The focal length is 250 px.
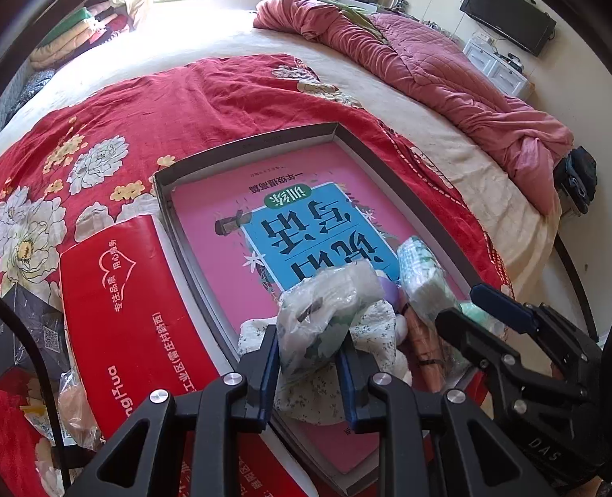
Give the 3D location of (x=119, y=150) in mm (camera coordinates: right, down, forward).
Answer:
(-251, -138, 245)

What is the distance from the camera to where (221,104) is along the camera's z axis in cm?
31.8

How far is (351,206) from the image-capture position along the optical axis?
25.3 cm

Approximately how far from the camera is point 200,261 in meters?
0.191

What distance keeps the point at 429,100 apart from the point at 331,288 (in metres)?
0.629

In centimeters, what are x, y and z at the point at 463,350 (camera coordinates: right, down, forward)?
(8.0, 5.0, 9.8)

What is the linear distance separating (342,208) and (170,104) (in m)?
0.331

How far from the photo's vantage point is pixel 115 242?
10.2 cm

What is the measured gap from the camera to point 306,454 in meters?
0.120

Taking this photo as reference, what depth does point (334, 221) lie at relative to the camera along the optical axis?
238 millimetres

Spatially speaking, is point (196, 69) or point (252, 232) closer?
point (252, 232)

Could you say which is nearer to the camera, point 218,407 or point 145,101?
point 218,407

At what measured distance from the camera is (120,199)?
20.4 centimetres

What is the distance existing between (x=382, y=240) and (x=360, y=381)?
181 mm

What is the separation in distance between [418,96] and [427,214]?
467 millimetres

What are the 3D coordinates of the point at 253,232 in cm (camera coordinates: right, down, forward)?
(-4.6, -1.5, 21.4)

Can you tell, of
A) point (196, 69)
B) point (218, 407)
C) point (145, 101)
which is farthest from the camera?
point (196, 69)

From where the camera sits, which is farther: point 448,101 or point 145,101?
point 448,101

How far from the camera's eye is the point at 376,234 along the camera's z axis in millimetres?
241

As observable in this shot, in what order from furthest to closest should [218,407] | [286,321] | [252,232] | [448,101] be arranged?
[448,101]
[252,232]
[286,321]
[218,407]

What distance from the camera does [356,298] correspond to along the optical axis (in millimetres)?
97

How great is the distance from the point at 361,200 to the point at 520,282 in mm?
284

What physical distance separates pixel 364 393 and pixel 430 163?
0.348m
